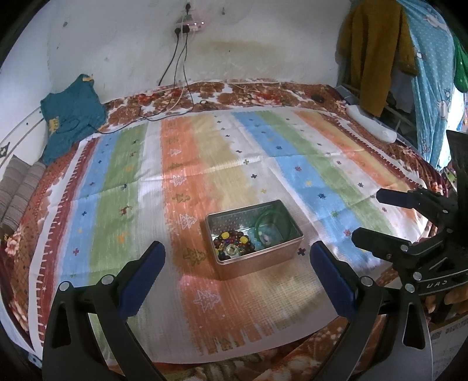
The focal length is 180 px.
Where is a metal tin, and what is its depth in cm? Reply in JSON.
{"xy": [241, 219], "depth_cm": 32.2}
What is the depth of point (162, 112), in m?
0.741
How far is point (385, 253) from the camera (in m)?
0.090
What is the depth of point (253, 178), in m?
0.458
